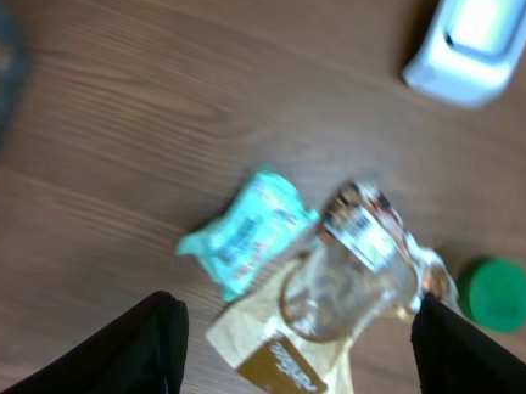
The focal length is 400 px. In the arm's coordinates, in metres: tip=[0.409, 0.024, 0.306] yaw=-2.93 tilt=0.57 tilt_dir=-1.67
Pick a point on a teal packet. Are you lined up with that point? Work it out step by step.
Teal packet: pixel (245, 237)
Spot straight below the gripper: (238, 237)
Gap right in the image ≈ 0.006 m
Gap up in the image ≈ 0.000 m
Image right, in the arm's axes = (cos(yaw), sin(yaw)) = (cos(-2.93), sin(-2.93)) = (-0.978, -0.210)
Image up, in the arm's axes = (-sin(yaw), cos(yaw)) = (0.210, -0.978)
Move = gap right × image right + gap up × image up = 0.006 × (-0.978, -0.210) + 0.000 × (0.210, -0.978) = (-0.006, -0.001) m
New position = tip + move = (0.409, 0.024) + (-0.006, -0.001) = (0.403, 0.023) m
Distance to move = √((-0.006)² + (-0.001)²) = 0.006 m
Lined up (within 0.02 m)? 0.006 < 0.02, so yes
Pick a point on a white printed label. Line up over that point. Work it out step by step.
White printed label: pixel (362, 236)
Spot straight below the gripper: (238, 237)
Gap right in the image ≈ 0.117 m
Gap up in the image ≈ 0.001 m
Image right, in the arm's axes = (cos(yaw), sin(yaw)) = (cos(-2.93), sin(-2.93)) = (-0.978, -0.210)
Image up, in the arm's axes = (-sin(yaw), cos(yaw)) = (0.210, -0.978)
Move = gap right × image right + gap up × image up = 0.117 × (-0.978, -0.210) + 0.001 × (0.210, -0.978) = (-0.114, -0.026) m
New position = tip + move = (0.409, 0.024) + (-0.114, -0.026) = (0.295, -0.002) m
Distance to move = √((-0.114)² + (-0.026)²) = 0.117 m
Lined up before moving (within 0.02 m)? 0.117 ≥ 0.02, so no
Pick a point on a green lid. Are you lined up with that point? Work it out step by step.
Green lid: pixel (494, 283)
Spot straight below the gripper: (238, 237)
Gap right in the image ≈ 0.225 m
Gap up in the image ≈ -0.039 m
Image right, in the arm's axes = (cos(yaw), sin(yaw)) = (cos(-2.93), sin(-2.93)) = (-0.978, -0.210)
Image up, in the arm's axes = (-sin(yaw), cos(yaw)) = (0.210, -0.978)
Move = gap right × image right + gap up × image up = 0.225 × (-0.978, -0.210) + (-0.039) × (0.210, -0.978) = (-0.228, -0.009) m
New position = tip + move = (0.409, 0.024) + (-0.228, -0.009) = (0.181, 0.015) m
Distance to move = √((-0.228)² + (-0.009)²) = 0.228 m
Lined up (within 0.02 m)? 0.228 ≥ 0.02, so no
